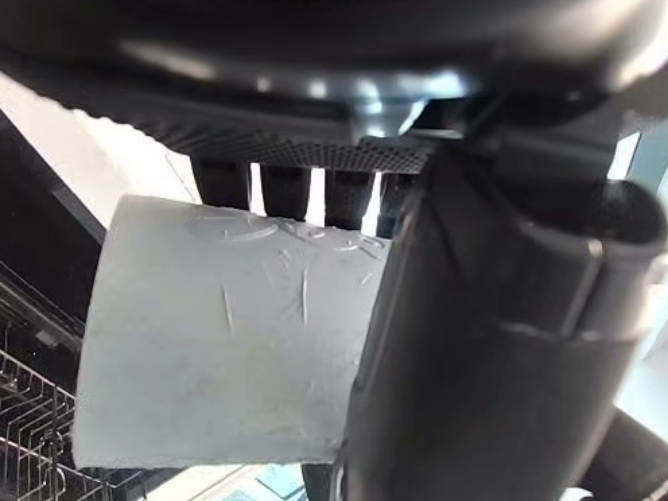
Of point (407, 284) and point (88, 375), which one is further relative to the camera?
point (88, 375)

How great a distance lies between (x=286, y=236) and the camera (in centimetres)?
10.8

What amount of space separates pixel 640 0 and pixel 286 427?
0.10m

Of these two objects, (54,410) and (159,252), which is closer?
(159,252)

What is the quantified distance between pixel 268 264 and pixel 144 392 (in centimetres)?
4.0

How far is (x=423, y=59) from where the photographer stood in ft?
0.17

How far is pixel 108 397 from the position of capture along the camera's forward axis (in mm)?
94

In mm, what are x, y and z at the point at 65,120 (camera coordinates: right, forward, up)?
(-215, 339, 104)

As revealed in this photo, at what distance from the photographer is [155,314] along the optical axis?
9.8 centimetres

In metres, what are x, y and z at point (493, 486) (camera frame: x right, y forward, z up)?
(0.025, 0.063, -0.037)

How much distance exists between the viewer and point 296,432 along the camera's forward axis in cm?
9.8

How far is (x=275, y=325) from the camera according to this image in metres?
0.10

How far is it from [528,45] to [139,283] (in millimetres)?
92

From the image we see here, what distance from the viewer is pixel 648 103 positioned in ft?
0.17

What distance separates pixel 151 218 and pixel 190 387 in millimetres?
42

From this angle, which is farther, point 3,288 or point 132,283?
point 3,288

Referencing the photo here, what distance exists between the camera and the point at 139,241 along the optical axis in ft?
0.33
